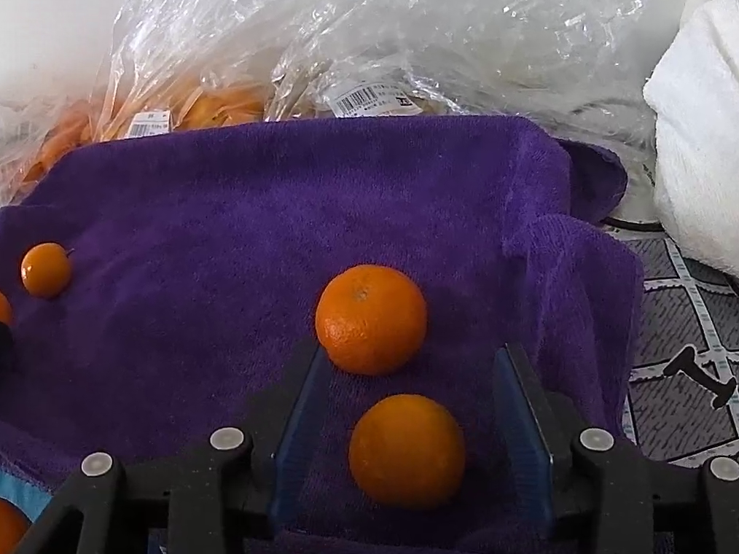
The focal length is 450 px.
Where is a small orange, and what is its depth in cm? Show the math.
Location: (372, 310)
Edge pixels: (315, 320), (426, 320)
Size in the image = 426 - 315 = 111 px
Physical size: about 3.9 cm
Depth = focal length * physical size / size in the image = 450 * 3.9 / 111 = 15.8 cm
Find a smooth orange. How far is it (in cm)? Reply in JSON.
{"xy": [44, 264], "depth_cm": 18.7}
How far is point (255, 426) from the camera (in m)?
0.08
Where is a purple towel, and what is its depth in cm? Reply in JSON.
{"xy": [205, 241], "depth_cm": 22.2}
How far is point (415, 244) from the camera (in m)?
0.21
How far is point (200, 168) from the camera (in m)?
0.25
